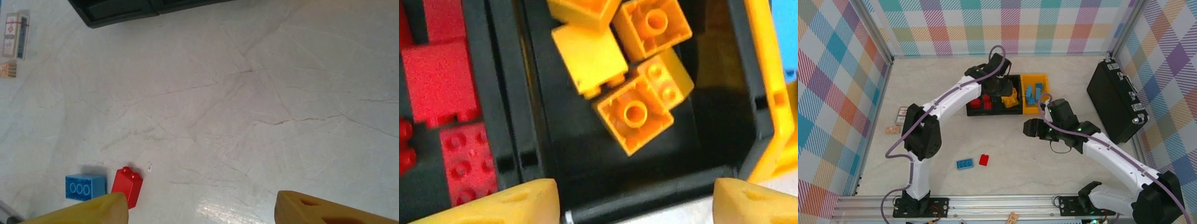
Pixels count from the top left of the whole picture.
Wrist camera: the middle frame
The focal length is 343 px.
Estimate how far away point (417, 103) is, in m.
0.18
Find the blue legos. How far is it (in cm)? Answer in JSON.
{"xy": [795, 3], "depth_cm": 20.1}
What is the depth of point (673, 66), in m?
0.22
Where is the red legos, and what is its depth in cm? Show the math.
Pixel: (438, 80)
Edges: (433, 45), (446, 121)
Size in the image = sqrt((446 - 433)^2 + (121 - 45)^2) = 77 px
Actual size: about 4.2 cm
Depth = focal length * actual size / size in the image = 343 * 4.2 / 77 = 18.7 cm
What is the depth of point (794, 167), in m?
0.22
